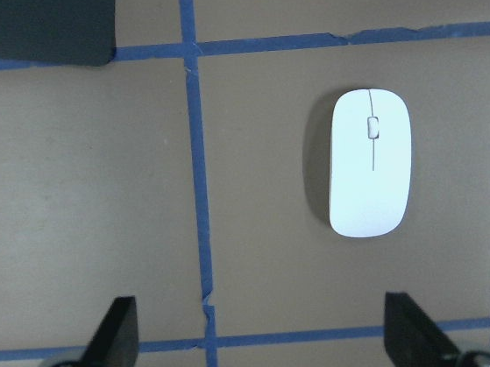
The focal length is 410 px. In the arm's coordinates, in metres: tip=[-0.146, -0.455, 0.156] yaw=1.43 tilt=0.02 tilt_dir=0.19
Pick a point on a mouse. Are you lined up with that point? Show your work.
Mouse: at (371, 123)
Where the gripper would land: (242, 203)
Offset right in the picture: about 0.091 m
Offset up in the picture: about 0.061 m
Picture right, in the arm's axes = (cos(yaw), sin(yaw)) = (cos(1.43), sin(1.43)) = (0.140, 0.990)
Picture up, in the arm's axes = (-sin(yaw), cos(yaw)) = (-0.990, 0.140)
Move = offset right * picture right + offset up * picture up = 0.091 * (0.140, 0.990) + 0.061 * (-0.990, 0.140) = (-0.048, 0.099) m
New position = tip + move = (-0.146, -0.455) + (-0.048, 0.099) = (-0.194, -0.356) m
Length of the move = sqrt((-0.048)^2 + 0.099^2) = 0.110 m
Lined up (within 0.02 m)? 0.110 >= 0.02, so no
